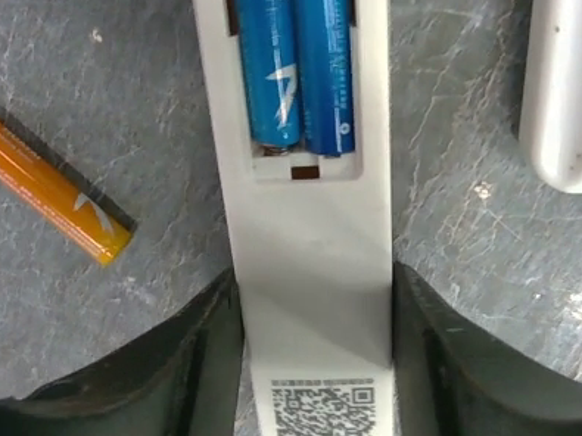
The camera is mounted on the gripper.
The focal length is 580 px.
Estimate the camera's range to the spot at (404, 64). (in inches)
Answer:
5.0 inches
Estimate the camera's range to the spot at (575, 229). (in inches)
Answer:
5.6 inches
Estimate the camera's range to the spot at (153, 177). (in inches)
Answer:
5.6 inches
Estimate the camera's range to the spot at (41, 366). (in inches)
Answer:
6.9 inches
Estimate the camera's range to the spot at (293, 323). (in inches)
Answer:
5.3 inches
